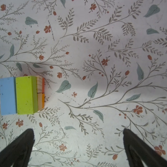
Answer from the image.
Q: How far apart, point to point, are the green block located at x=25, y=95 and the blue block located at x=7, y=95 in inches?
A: 1.3 inches
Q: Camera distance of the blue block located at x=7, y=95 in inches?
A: 6.1 inches
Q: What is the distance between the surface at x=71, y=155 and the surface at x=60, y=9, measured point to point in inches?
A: 11.4 inches
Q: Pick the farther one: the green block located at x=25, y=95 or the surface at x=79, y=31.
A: the surface at x=79, y=31
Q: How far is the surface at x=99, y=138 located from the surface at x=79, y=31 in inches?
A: 8.2 inches
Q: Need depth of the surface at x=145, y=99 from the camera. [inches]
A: 7.2 inches
